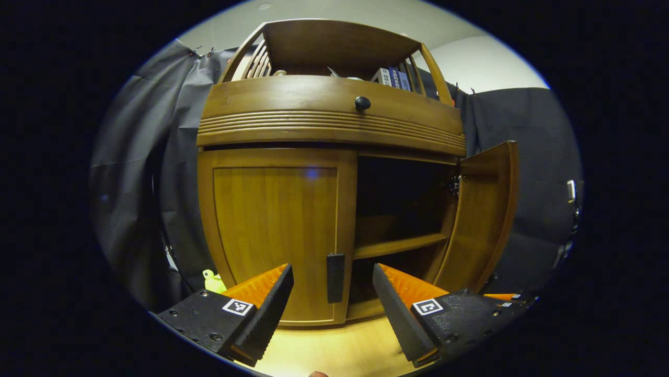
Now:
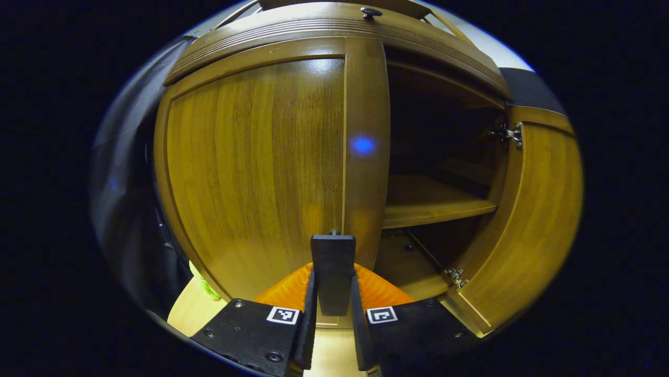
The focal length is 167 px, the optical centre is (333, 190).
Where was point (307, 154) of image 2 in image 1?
[323, 220]
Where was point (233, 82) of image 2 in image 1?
[285, 181]
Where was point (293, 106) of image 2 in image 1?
[318, 199]
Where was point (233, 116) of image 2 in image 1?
[287, 200]
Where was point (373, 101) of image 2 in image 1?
[352, 197]
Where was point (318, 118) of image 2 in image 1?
[328, 205]
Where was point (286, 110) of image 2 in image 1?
[314, 201]
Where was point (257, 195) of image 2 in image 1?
[298, 236]
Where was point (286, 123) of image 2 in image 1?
[314, 207]
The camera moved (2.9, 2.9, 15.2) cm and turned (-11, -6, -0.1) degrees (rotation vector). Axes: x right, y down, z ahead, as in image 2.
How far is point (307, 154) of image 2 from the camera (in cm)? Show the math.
Match in image 1: (323, 220)
Lens distortion: small
With the camera's turn undone = (323, 220) rotated by (11, 6, 0.1) degrees = (341, 188)
Shift in x = 341 − 307 = 34 px
Pixels from centre = 341 − 333 = 8 px
Depth = (focal length × move right − pixels from centre × move ahead) ÷ shift = (167 × 2.9 − 8 × 15.2) ÷ 34 = (484.3 − 121.6) ÷ 34 = 362.7 ÷ 34 = 10.7 cm
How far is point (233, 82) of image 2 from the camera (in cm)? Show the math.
Match in image 1: (285, 181)
Lens distortion: too large to triangulate
Depth by eye ≈ 8.0 cm
